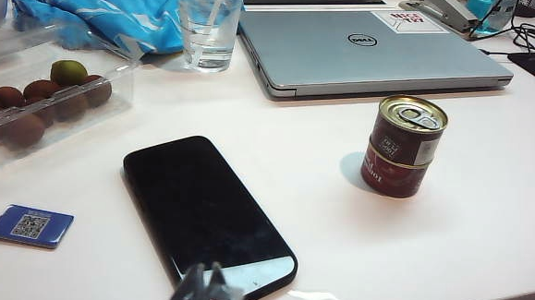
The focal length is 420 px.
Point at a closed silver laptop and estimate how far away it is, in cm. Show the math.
Location: (373, 49)
Edge pixels: (247, 52), (483, 55)
Size in the image = sqrt((483 - 247)^2 + (55 - 52)^2) = 236 px
Actual size: about 32.4 cm
Distance = focal length * actual size / size in the image = 420 * 32.4 / 236 = 57.7 cm
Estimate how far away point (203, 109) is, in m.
0.450
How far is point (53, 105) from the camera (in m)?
0.357
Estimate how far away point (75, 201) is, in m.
0.330
